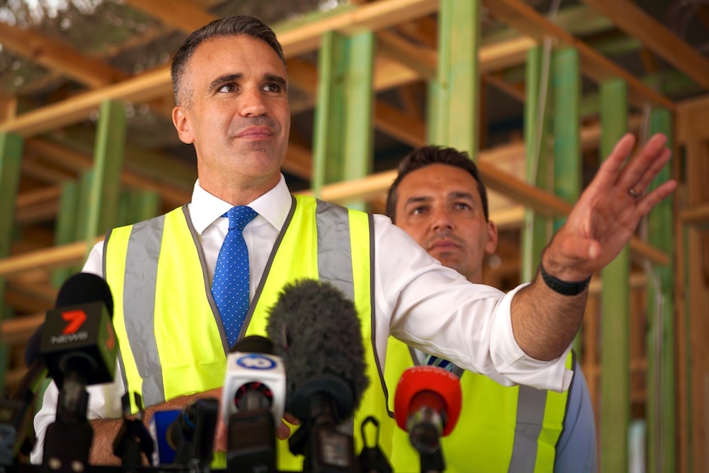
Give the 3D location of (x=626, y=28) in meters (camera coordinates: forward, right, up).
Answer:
(4.06, 1.08, 0.83)

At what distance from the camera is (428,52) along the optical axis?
4.37 metres

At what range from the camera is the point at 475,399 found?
8.09ft

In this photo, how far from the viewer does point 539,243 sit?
363 cm

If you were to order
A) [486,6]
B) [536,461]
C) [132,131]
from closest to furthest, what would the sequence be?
1. [536,461]
2. [486,6]
3. [132,131]

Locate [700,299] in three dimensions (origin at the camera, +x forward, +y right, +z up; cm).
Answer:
(453, 153, -28)

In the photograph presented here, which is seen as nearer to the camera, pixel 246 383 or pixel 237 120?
pixel 246 383

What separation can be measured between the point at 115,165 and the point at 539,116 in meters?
1.83

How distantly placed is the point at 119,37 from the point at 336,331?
3.67 meters

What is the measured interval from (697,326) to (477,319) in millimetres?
3052

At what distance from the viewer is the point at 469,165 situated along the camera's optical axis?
2.89 meters

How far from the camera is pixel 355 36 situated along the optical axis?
12.2 ft

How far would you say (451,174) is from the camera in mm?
2820

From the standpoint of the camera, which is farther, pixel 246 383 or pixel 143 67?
pixel 143 67

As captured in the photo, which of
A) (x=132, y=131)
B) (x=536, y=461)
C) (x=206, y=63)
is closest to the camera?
(x=206, y=63)

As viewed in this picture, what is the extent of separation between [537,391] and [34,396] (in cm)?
153

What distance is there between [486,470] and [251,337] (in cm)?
132

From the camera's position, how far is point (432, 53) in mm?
4305

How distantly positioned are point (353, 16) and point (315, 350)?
2612mm

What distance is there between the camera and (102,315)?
1.20 m

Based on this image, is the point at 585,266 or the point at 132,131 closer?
the point at 585,266

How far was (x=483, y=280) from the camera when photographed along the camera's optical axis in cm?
312

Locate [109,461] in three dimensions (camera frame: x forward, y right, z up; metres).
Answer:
(1.72, -0.41, -0.38)
